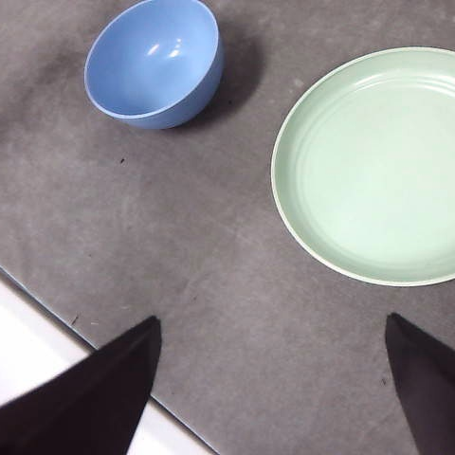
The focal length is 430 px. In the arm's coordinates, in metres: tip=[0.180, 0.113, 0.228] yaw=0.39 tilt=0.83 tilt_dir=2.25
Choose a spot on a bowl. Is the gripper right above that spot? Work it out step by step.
Bowl: at (154, 63)
Where the gripper would land: (360, 381)
Offset right in the picture ≈ -0.179 m
Offset up in the picture ≈ 0.306 m
Picture right, in the arm's axes = (cos(yaw), sin(yaw)) = (cos(0.39), sin(0.39)) = (0.925, 0.380)
Picture up, in the arm's axes = (-sin(yaw), cos(yaw)) = (-0.380, 0.925)
Move = offset right × picture right + offset up × picture up = -0.179 × (0.925, 0.380) + 0.306 × (-0.380, 0.925) = (-0.282, 0.215) m
Target = tip + move = (0.180, 0.113) + (-0.282, 0.215) = (-0.102, 0.328) m
Length of the move = √((-0.282)² + 0.215²) = 0.355 m
Lined up (within 0.02 m)? 0.355 ≥ 0.02, so no
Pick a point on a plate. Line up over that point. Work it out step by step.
Plate: at (409, 160)
Where the gripper would land: (360, 381)
Offset right in the picture ≈ 0.054 m
Offset up in the picture ≈ 0.169 m
Picture right, in the arm's axes = (cos(yaw), sin(yaw)) = (cos(0.39), sin(0.39)) = (0.925, 0.380)
Picture up, in the arm's axes = (-sin(yaw), cos(yaw)) = (-0.380, 0.925)
Move = offset right × picture right + offset up × picture up = 0.054 × (0.925, 0.380) + 0.169 × (-0.380, 0.925) = (-0.014, 0.177) m
Target = tip + move = (0.180, 0.113) + (-0.014, 0.177) = (0.166, 0.290) m
Length of the move = √((-0.014)² + 0.177²) = 0.178 m
Already lined up (within 0.02 m)? 0.178 ≥ 0.02, so no
